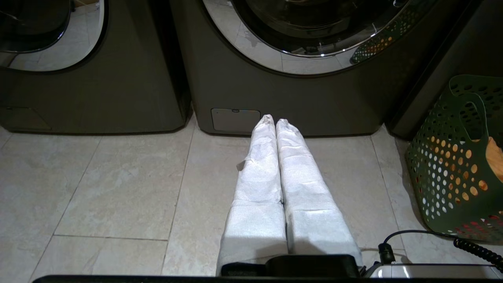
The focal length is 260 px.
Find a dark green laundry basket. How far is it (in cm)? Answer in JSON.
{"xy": [456, 184], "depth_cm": 60.1}
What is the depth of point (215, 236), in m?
0.72
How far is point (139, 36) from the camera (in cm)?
63.3
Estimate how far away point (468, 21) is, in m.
0.60
